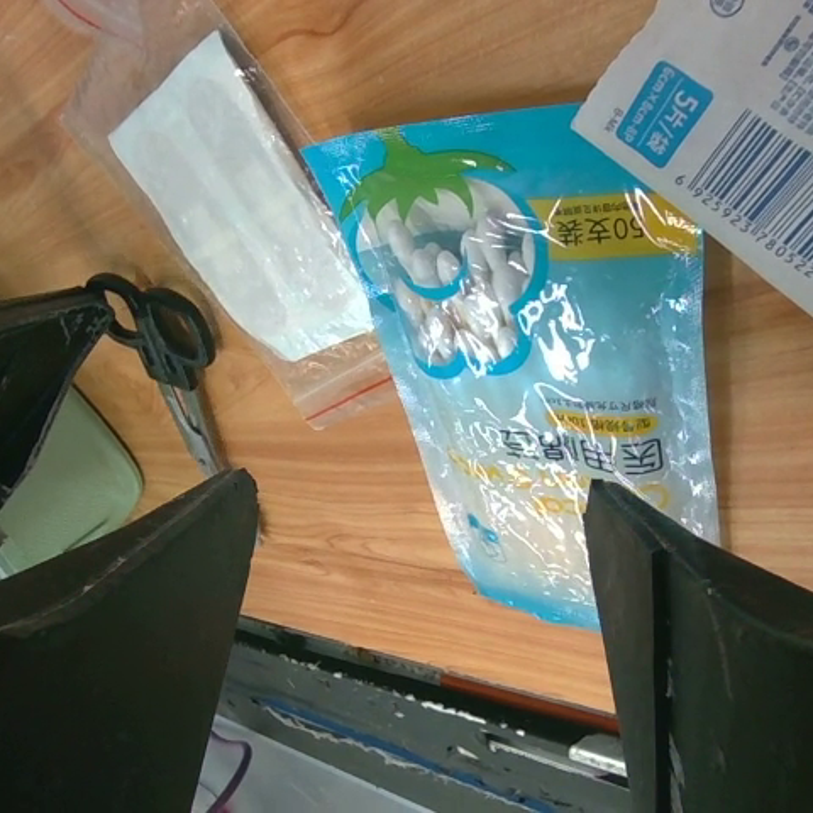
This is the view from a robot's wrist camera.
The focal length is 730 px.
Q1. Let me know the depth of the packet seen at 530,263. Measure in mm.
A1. 160 mm

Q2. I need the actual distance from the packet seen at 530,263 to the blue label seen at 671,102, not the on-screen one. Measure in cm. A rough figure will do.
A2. 5 cm

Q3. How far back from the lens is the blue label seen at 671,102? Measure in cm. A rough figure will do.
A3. 12 cm

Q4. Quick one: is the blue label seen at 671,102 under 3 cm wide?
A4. Yes

